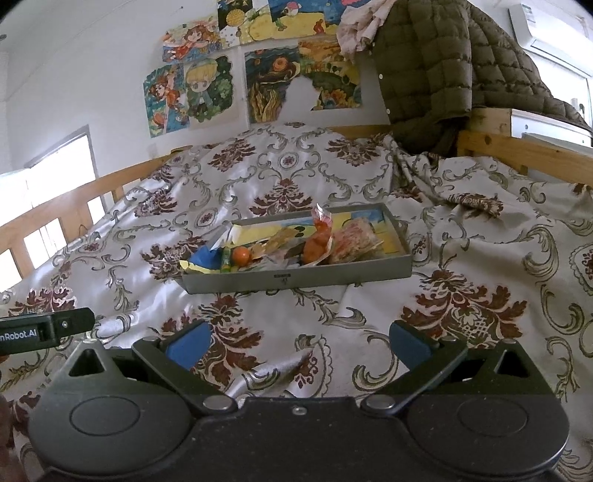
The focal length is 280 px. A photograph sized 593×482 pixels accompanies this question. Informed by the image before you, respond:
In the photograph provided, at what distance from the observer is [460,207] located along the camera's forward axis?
1.495 ft

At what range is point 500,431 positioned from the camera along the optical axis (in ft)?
0.121

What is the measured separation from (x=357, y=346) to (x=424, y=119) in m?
0.795

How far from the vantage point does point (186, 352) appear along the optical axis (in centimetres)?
9.8

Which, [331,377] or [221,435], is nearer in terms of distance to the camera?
[221,435]

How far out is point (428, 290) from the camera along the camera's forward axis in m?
0.322

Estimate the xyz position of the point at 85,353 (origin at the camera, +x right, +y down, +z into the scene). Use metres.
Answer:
(-0.067, 0.030, 0.063)

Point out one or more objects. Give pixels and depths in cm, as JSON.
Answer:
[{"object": "orange fruit", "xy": [242, 256], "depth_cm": 47.4}]

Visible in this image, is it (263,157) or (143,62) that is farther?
(143,62)

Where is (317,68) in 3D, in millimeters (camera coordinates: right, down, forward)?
(79, -860, 1060)

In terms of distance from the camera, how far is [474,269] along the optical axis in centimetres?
33.3

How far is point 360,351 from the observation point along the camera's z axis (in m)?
0.257

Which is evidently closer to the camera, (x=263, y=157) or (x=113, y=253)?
(x=113, y=253)

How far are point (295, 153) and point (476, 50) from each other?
2.340 feet

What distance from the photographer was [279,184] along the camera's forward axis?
0.758m

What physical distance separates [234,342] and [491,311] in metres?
0.317

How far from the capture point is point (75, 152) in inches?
49.70

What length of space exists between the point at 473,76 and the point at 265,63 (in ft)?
2.979
